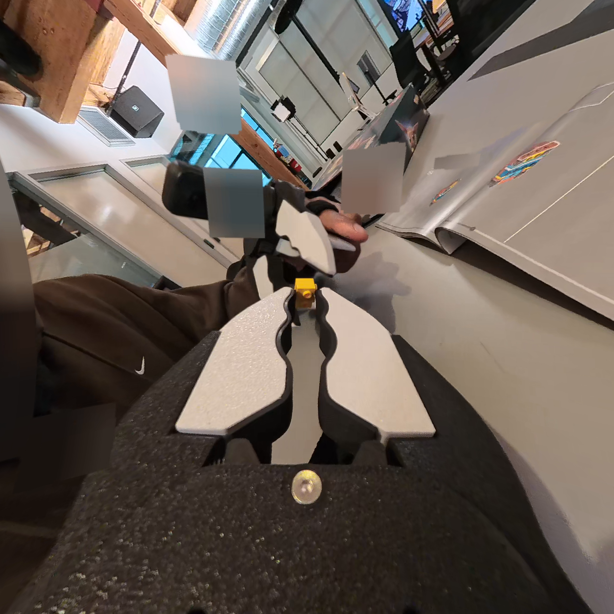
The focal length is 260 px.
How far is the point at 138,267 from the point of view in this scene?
102.25 inches

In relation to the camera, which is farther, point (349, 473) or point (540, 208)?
point (540, 208)

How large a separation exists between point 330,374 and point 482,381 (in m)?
0.114

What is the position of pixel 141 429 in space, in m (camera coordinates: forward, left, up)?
(0.063, 0.041, -0.030)

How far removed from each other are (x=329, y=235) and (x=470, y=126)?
0.329 metres

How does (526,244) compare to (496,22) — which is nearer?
(526,244)

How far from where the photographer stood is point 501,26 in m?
1.507

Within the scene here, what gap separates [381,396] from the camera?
7.3 centimetres

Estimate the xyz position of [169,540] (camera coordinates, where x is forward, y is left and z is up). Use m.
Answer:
(0.043, 0.023, -0.039)

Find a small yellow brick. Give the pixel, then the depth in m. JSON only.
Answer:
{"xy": [305, 292], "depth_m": 0.135}

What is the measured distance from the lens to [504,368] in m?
0.141

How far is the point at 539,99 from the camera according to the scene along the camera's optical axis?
0.912ft

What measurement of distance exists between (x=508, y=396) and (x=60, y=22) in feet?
12.858

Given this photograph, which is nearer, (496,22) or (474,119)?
(474,119)

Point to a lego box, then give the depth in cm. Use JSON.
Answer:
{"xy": [398, 126], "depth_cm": 46.3}

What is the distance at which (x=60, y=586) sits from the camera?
41mm

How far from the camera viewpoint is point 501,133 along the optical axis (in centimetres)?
29.2

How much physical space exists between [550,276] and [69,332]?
0.446 m

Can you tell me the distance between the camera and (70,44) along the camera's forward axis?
228.5 centimetres

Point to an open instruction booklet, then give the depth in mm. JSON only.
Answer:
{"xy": [498, 216], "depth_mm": 164}
